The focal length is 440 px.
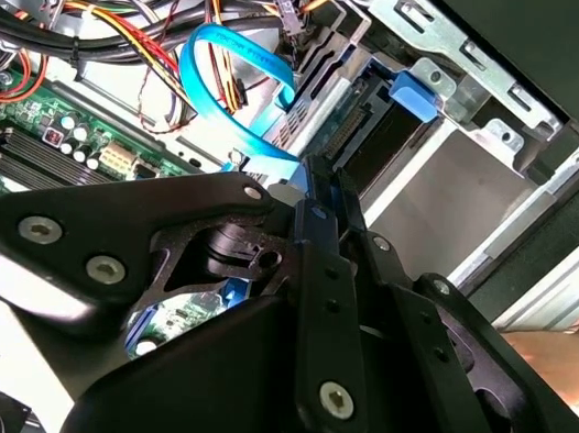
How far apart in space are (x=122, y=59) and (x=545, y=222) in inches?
8.56

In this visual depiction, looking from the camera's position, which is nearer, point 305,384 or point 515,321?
point 305,384

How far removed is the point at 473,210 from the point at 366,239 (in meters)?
0.096

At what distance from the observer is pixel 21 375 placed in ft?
0.234

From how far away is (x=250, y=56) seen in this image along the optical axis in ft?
0.568

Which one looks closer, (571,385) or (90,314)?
(90,314)

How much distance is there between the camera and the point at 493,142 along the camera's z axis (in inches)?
6.11

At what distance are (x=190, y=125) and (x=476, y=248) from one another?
0.201m

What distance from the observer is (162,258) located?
0.300ft

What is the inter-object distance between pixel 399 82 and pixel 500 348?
8.6 cm

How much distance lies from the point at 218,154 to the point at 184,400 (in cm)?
25.9

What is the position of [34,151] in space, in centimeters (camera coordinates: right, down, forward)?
(-16.5, -4.2, 28.2)

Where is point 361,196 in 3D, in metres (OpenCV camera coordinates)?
(0.028, -0.008, 0.167)

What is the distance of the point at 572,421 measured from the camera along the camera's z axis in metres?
0.086

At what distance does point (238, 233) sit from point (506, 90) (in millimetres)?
96

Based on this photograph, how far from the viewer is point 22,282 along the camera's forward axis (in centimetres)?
6.6

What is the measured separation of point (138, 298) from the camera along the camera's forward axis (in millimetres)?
71

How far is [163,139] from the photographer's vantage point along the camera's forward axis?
0.295 meters

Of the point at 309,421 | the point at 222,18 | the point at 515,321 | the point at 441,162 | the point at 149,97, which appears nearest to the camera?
the point at 309,421

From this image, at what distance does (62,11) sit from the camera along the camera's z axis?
0.222 meters

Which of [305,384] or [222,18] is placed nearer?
[305,384]

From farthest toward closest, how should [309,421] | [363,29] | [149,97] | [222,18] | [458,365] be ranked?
[149,97] > [222,18] > [363,29] > [458,365] > [309,421]

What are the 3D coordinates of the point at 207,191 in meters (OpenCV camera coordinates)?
(-0.019, -0.006, 0.104)
